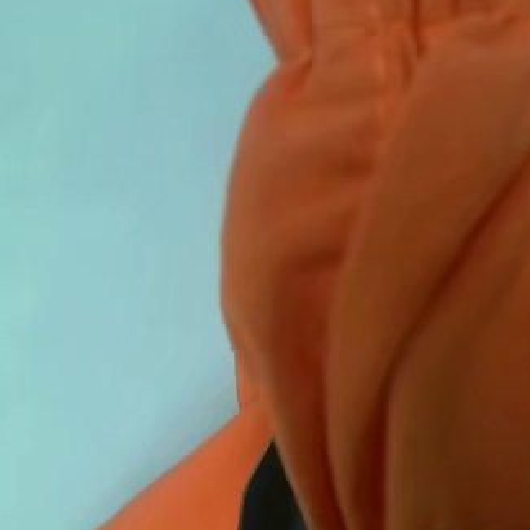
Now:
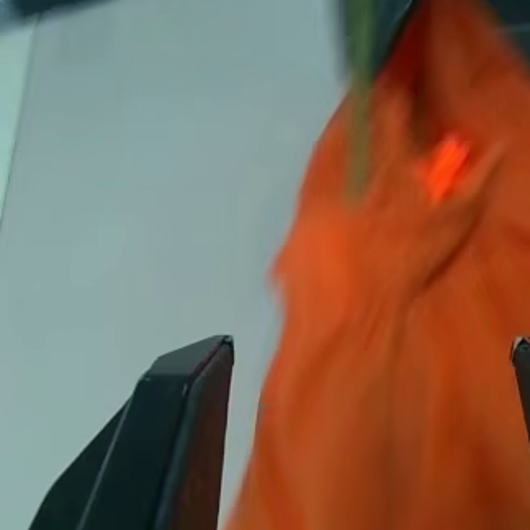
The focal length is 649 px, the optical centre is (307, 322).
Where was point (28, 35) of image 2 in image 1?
out of view
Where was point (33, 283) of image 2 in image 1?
out of view
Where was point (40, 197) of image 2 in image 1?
out of view
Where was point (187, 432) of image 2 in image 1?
on the gripper
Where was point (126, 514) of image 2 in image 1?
on the gripper
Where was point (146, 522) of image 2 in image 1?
on the gripper
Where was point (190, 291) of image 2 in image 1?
[139, 62]
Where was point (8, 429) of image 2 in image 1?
out of view
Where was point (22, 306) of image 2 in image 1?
out of view
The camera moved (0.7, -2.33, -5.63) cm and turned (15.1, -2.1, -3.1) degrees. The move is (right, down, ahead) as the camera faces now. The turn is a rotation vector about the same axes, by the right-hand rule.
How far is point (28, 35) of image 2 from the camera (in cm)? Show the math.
Same point in image 1: out of view, so can't triangulate
Estimated depth ≈ 62.1 cm
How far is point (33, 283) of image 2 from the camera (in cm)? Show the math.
Same point in image 1: out of view, so can't triangulate
Estimated depth ≈ 40.6 cm
